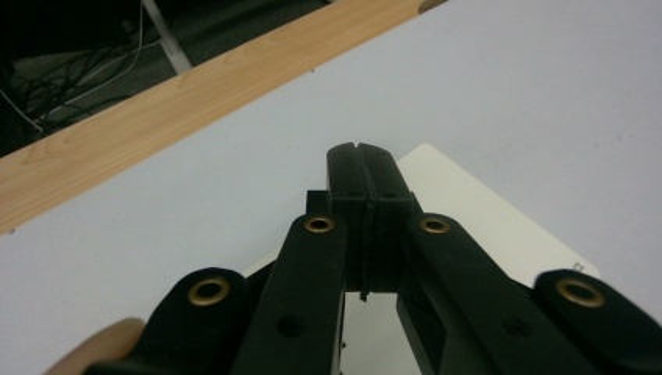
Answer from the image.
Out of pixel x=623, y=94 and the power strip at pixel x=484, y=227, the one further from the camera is pixel x=623, y=94.
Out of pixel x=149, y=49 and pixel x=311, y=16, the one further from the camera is pixel x=149, y=49.
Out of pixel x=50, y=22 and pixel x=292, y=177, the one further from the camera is pixel x=50, y=22.
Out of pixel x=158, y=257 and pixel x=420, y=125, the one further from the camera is pixel x=420, y=125.
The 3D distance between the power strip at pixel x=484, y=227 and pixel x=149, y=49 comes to 1.866 m.
